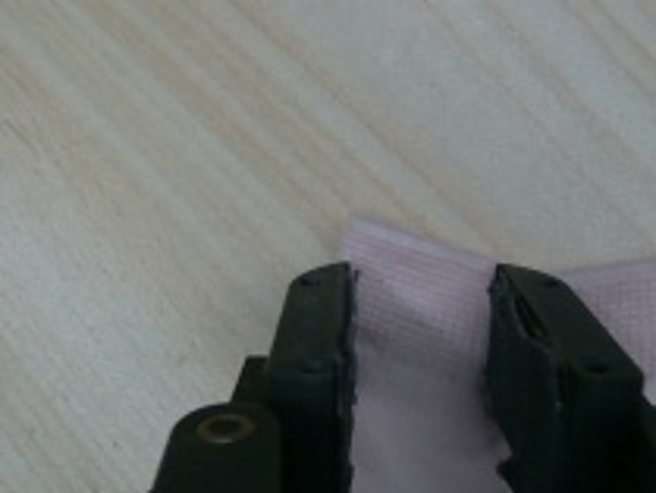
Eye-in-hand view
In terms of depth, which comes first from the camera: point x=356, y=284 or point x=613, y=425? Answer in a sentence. Between point x=356, y=284 and point x=613, y=425, the one more in the foreground is point x=613, y=425.
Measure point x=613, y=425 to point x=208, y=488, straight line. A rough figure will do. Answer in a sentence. As the crow flies, point x=613, y=425 to point x=208, y=488 is 4 centimetres.
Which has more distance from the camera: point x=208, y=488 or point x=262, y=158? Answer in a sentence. Of point x=262, y=158 and point x=208, y=488, the one farther from the camera is point x=262, y=158.
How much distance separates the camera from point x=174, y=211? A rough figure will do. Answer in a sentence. The camera is separated from point x=174, y=211 by 12 centimetres.
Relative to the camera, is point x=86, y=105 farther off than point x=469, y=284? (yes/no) Yes.
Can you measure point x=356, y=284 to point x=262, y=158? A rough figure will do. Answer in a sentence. The distance from point x=356, y=284 to point x=262, y=158 is 3 centimetres.
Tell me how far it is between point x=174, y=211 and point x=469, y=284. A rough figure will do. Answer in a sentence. Measured in 3D, the distance from point x=174, y=211 to point x=469, y=284 is 5 centimetres.
